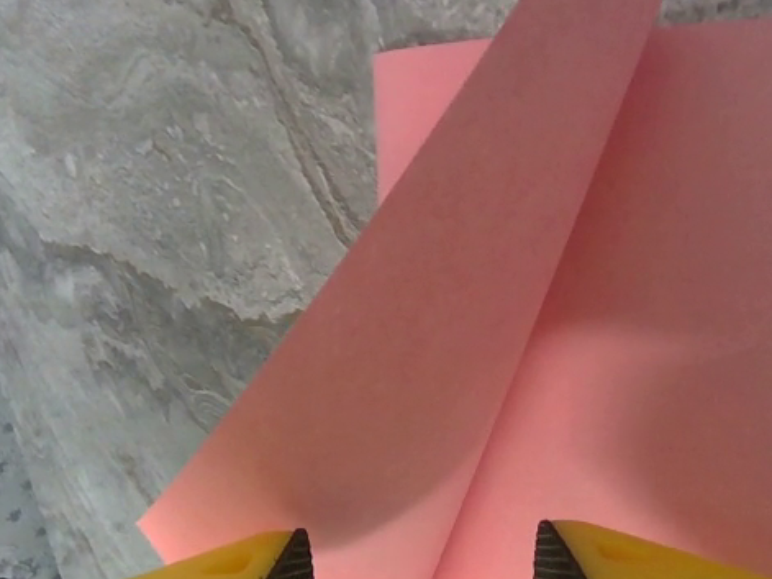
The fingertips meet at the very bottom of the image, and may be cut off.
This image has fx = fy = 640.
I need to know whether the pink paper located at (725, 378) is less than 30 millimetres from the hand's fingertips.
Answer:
no
